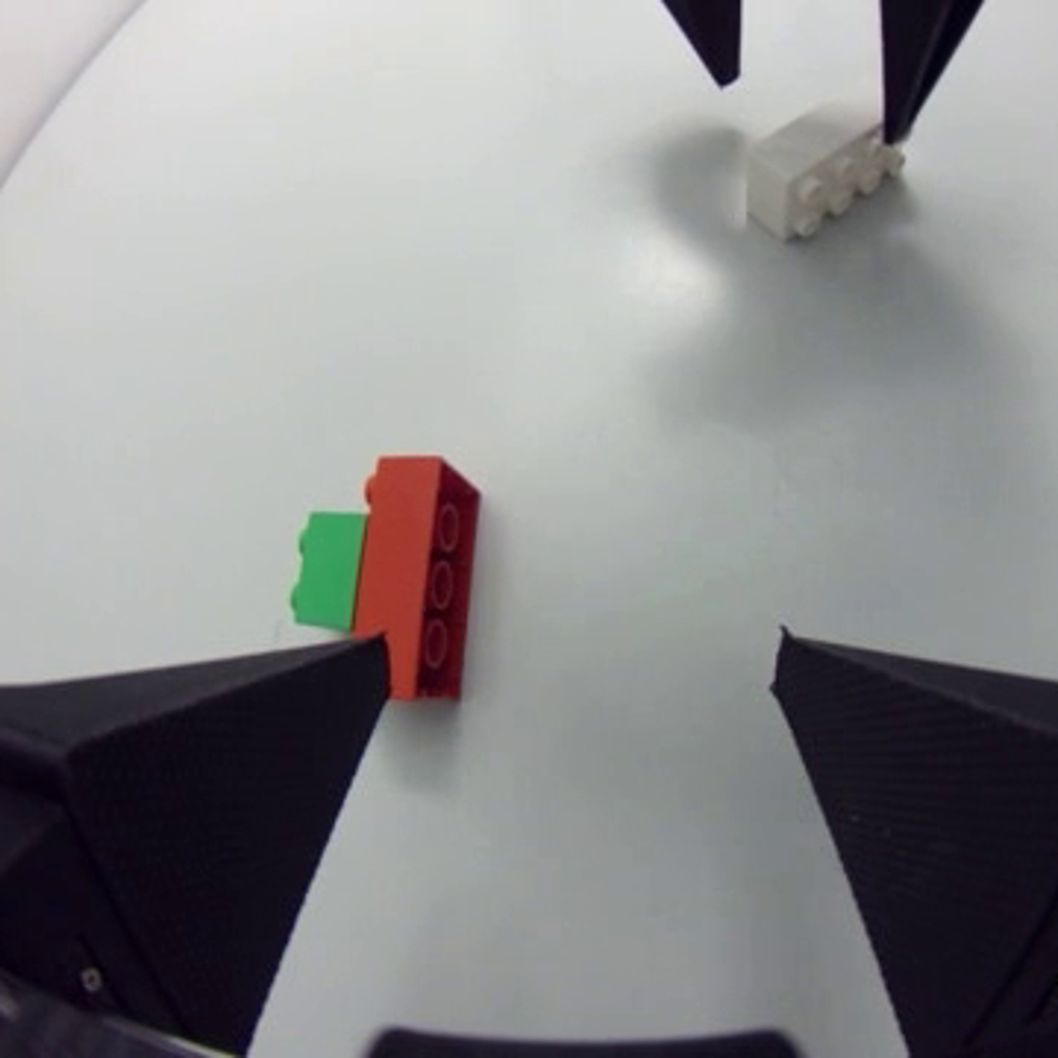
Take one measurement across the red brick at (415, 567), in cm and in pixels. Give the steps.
Physical size ≈ 6.3 cm
Endpoints: (402, 701), (427, 456)
Apparent size = √((427 − 402)² + (701 − 456)²) = 246 px
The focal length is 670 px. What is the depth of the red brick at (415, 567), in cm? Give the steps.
Distance = focal length × physical size / apparent size = 670 × 6.3 / 246 = 17.2 cm
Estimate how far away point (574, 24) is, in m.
0.27
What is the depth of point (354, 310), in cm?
23.6
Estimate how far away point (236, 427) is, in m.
0.23
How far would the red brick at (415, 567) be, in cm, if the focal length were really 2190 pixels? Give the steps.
Distance = focal length × physical size / apparent size = 2190 × 6.3 / 246 = 56.1 cm
